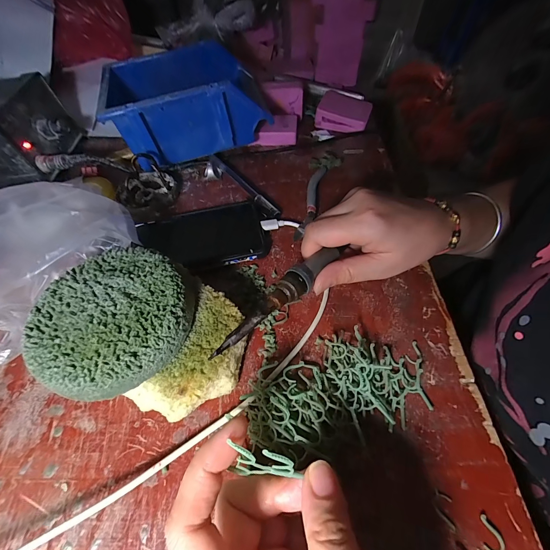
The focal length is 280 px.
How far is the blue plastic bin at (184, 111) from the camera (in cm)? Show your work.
Opposite edges: (99, 122), (257, 85)
True size ≈ 19.9 cm
Size in the image = √((257 - 99)² + (122 - 85)²) = 162 px
Depth = focal length · true size / size in the image = 280 · 19.9 / 162 = 34.4 cm
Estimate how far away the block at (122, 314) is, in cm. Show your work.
Opposite edges: (25, 322), (194, 322)
True size ≈ 11.2 cm
Size in the image = 194 - 25 = 169 px
Depth = focal length · true size / size in the image = 280 · 11.2 / 169 = 18.6 cm
